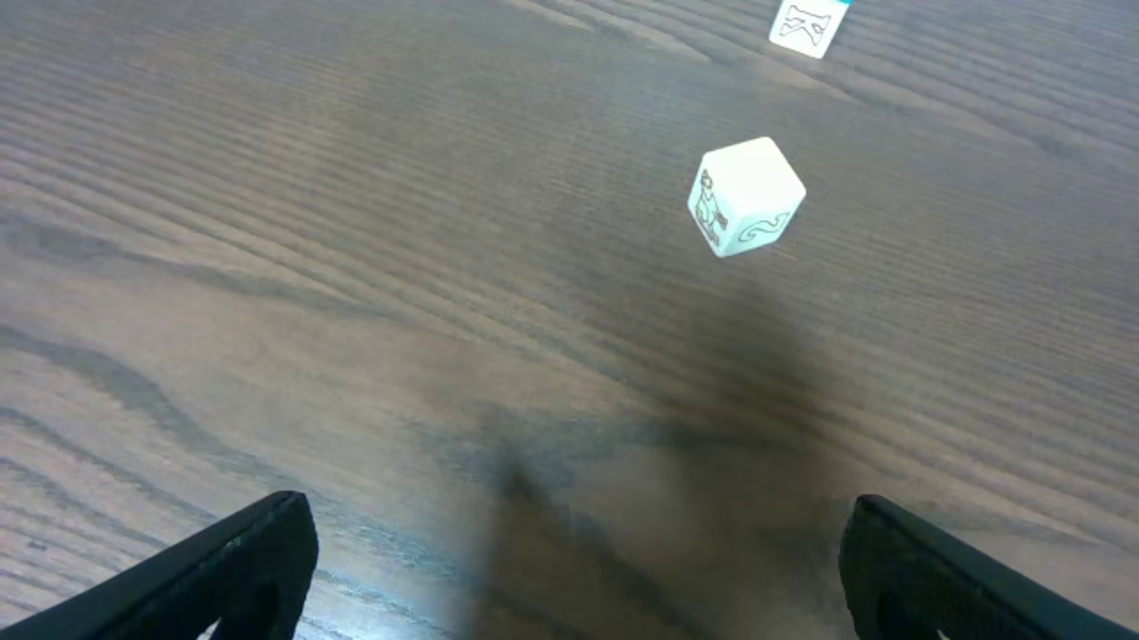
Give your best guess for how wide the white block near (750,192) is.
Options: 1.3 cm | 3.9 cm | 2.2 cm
3.9 cm
